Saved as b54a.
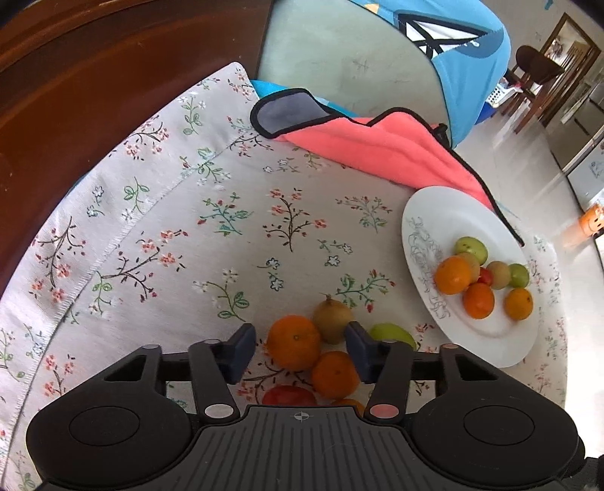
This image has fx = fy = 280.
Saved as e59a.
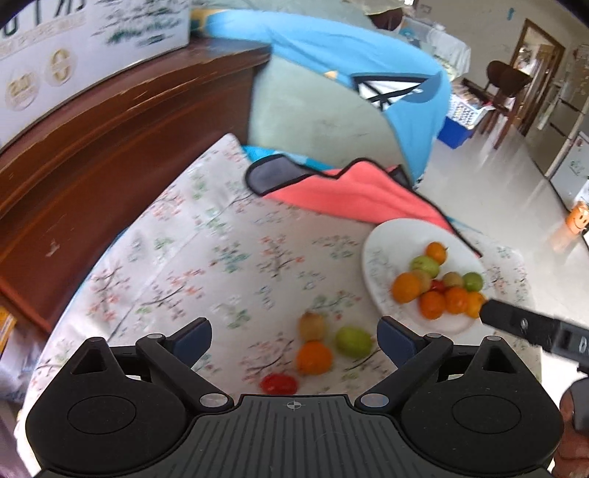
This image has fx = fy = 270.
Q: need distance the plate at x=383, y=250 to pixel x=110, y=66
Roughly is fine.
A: My estimate is 0.37 m.
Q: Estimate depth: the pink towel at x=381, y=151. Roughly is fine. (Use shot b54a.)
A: It's roughly 0.27 m from the lens.
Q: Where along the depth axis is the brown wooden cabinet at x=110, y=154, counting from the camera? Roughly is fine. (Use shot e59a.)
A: Depth: 0.20 m.
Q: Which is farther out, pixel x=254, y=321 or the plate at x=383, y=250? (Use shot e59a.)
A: The plate at x=383, y=250, it's more distant.
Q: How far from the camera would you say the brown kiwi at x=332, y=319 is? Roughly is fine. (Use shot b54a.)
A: Its depth is about 0.17 m.
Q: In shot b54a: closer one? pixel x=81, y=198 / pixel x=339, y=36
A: Pixel x=81, y=198 is nearer.
